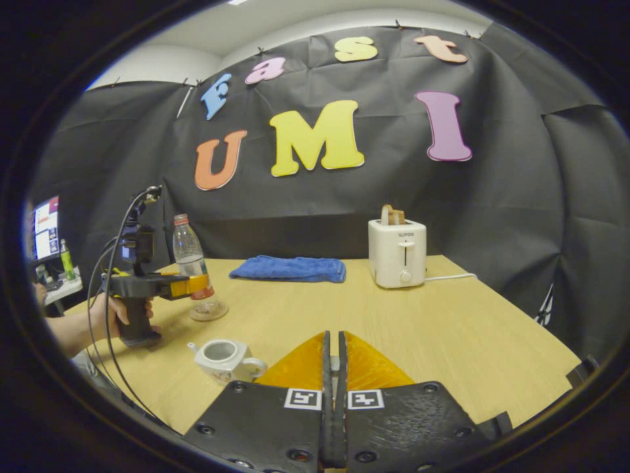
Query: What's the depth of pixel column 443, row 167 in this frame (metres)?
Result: 0.538 metres
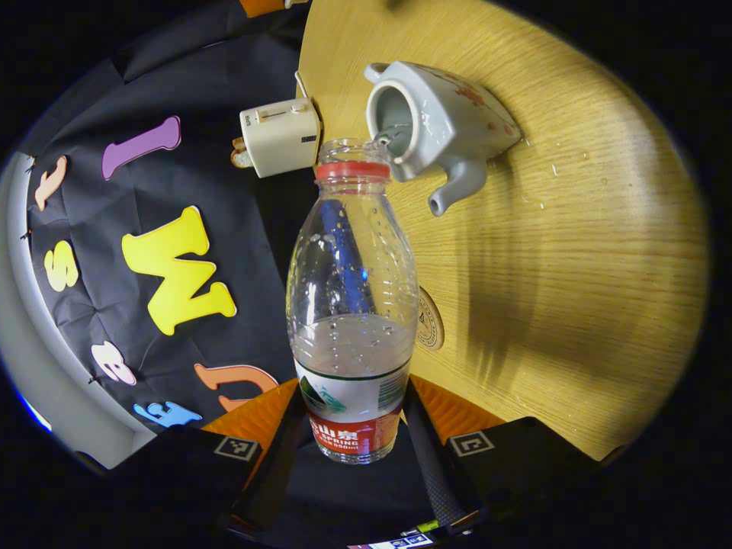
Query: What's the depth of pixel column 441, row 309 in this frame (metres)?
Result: 0.246 metres
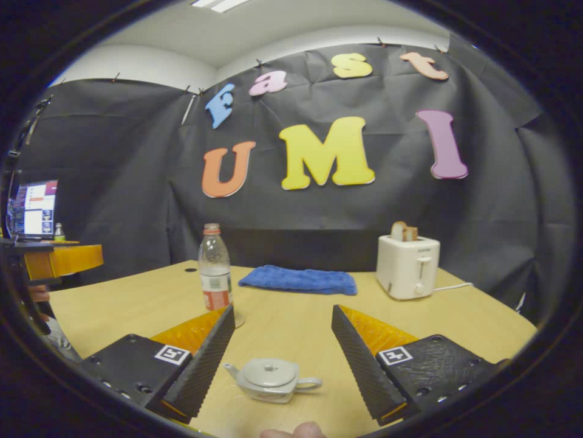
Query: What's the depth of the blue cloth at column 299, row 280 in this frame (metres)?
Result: 0.567 metres
